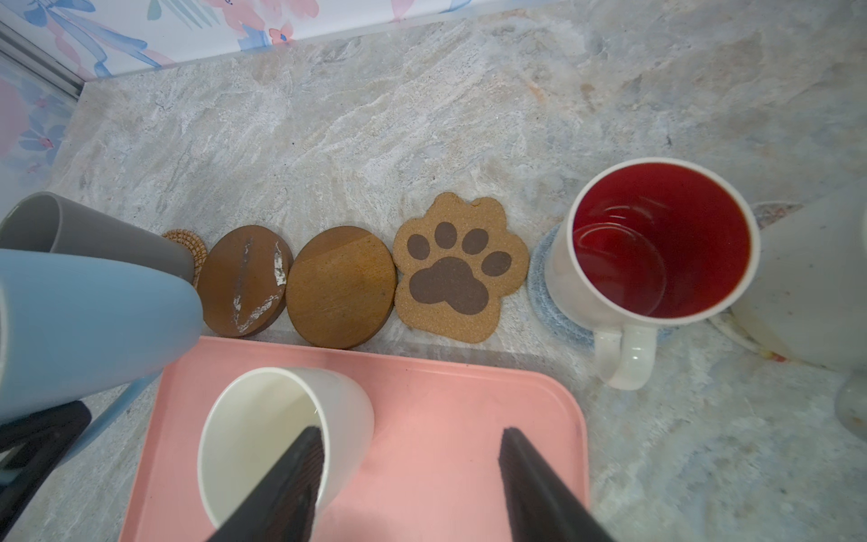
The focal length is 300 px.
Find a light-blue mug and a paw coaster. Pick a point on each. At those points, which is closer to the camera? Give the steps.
Light-blue mug: pixel (94, 323), depth ≈ 16.6 cm
Paw coaster: pixel (457, 268), depth ≈ 26.1 cm
Compare the depths: 16.6 < 26.1
Closer to the camera: light-blue mug
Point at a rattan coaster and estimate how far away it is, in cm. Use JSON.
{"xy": [188, 244], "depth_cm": 34.8}
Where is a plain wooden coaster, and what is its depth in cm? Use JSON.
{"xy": [340, 286], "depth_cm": 28.0}
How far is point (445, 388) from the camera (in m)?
0.243
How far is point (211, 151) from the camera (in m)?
0.384
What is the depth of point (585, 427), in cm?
21.7
